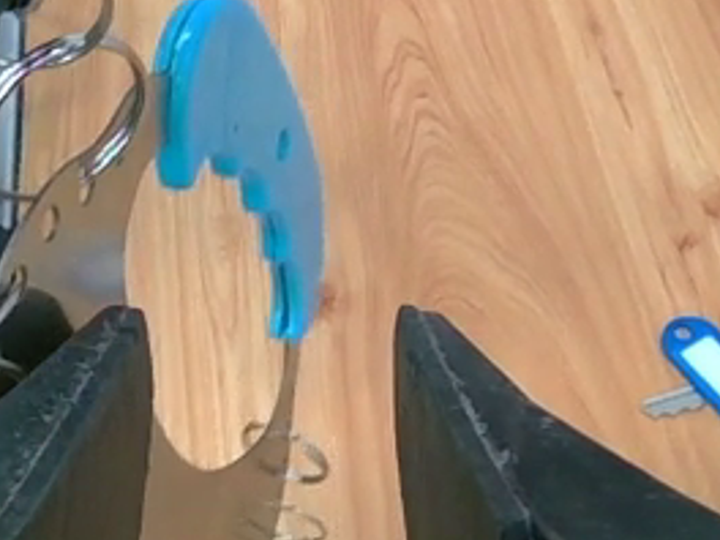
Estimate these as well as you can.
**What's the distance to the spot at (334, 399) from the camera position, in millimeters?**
421 mm.

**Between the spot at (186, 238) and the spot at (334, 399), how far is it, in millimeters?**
90 mm.

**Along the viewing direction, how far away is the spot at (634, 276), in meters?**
0.448 m.

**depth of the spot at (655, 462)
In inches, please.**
16.2 in.

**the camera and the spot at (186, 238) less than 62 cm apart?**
Yes.

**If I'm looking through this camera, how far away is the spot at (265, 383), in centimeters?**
42.4 cm.

